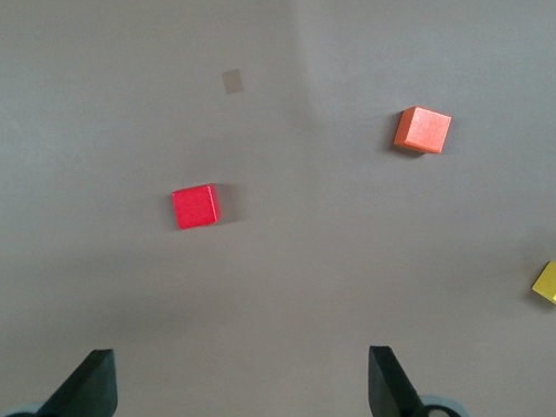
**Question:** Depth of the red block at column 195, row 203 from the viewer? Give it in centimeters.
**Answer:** 54.0

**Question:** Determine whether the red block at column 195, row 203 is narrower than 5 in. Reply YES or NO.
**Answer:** YES

